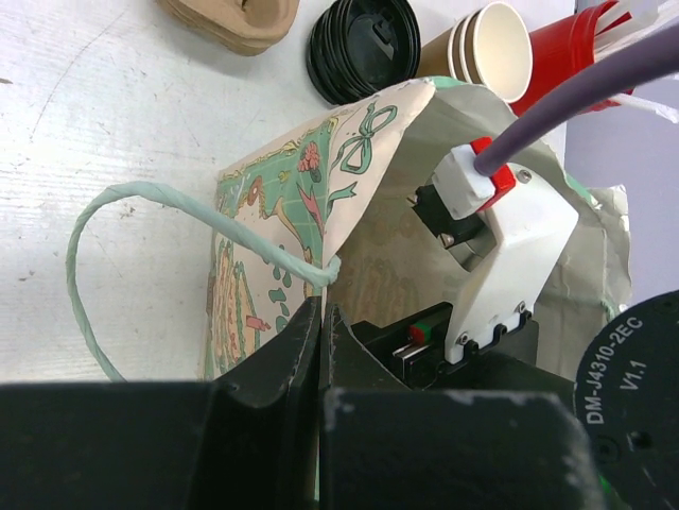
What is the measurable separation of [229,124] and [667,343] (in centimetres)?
34.8

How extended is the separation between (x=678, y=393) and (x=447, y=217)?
8.1cm

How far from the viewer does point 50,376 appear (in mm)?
296

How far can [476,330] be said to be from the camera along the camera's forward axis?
0.514ft

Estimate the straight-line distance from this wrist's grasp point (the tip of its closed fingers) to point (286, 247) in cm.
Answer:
3.0

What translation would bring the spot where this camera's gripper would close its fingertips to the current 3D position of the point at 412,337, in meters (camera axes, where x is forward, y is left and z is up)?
(0.009, -0.033, -0.012)

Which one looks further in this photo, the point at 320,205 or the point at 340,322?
the point at 320,205

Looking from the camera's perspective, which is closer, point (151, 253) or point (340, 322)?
point (340, 322)

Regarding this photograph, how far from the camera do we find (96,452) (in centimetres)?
3.1

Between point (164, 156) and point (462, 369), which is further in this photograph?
point (164, 156)

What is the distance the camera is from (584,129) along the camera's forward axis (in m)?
0.687

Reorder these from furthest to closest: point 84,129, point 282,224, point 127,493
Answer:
point 84,129, point 282,224, point 127,493

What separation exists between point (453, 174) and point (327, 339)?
67 mm

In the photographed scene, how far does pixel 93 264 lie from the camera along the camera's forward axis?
12.11 inches

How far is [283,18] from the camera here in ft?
1.010

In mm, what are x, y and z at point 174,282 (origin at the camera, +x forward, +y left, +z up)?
(341, 133, -18)

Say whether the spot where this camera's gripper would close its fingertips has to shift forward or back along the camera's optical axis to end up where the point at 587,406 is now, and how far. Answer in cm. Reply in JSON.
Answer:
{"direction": "back", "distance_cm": 6.9}

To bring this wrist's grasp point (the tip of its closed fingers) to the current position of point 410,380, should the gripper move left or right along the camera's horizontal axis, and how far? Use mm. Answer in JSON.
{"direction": "right", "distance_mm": 30}

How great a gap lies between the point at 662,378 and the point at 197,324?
0.332 meters

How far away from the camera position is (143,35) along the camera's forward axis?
12.48 inches

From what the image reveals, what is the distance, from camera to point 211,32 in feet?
0.956

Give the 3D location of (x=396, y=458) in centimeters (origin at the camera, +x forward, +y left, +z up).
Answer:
(3.0, -0.4, -1.4)

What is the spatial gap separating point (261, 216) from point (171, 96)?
0.673 ft

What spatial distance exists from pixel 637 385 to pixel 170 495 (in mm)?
82

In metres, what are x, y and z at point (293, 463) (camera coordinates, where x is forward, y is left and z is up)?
(0.064, 0.007, -0.031)

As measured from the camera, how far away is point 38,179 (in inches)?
11.25

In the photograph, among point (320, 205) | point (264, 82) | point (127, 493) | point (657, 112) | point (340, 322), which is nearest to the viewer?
point (127, 493)
